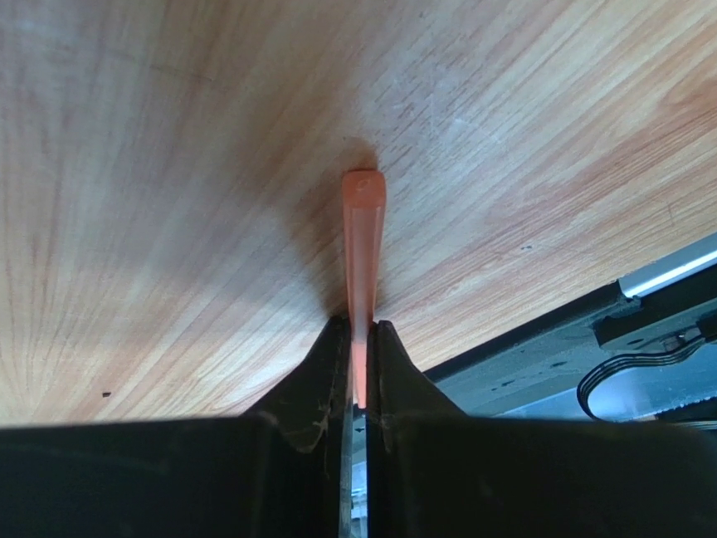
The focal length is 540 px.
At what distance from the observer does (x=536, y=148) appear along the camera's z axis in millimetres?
90

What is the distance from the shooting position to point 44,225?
83mm

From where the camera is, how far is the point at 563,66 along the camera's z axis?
73mm

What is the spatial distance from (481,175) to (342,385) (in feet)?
0.146

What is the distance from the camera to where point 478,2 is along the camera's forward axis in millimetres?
60

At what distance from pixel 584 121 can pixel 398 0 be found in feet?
0.140

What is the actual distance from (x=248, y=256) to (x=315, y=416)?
38 mm

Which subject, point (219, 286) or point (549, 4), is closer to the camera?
point (549, 4)

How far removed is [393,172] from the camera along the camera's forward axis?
0.088m

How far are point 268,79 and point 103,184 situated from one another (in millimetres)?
31

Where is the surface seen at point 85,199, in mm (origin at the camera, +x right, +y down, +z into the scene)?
(-41, -10, 79)

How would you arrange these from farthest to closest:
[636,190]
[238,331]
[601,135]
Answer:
[238,331], [636,190], [601,135]

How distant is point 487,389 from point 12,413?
0.210 metres

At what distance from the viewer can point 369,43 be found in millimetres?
63

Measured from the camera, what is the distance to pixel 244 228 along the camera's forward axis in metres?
0.096

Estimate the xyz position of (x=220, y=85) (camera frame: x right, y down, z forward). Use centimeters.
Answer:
(-1.7, -2.2, 6.5)

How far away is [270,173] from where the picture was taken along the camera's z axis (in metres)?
0.082

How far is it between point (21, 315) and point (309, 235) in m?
0.061

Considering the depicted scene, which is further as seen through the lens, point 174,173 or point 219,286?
point 219,286

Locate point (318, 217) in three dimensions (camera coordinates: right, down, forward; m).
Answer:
(-0.007, -0.009, 0.097)

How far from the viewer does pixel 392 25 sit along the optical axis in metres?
0.061

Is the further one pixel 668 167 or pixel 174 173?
pixel 668 167

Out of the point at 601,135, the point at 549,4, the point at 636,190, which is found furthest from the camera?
the point at 636,190
